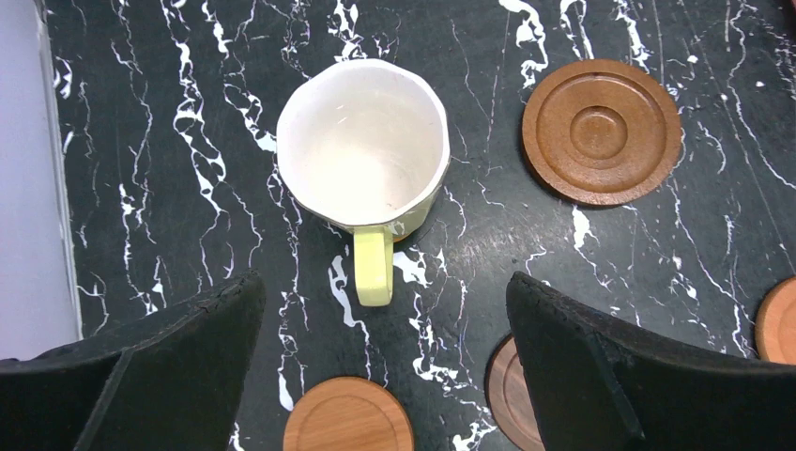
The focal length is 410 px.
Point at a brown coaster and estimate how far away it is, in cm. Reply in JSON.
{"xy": [601, 117], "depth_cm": 29.4}
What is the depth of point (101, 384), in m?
0.066
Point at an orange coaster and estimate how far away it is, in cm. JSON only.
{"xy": [774, 329], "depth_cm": 26.0}
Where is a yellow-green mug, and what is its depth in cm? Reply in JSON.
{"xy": [363, 145], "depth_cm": 22.4}
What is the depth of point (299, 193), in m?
0.190
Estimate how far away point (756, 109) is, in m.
0.290
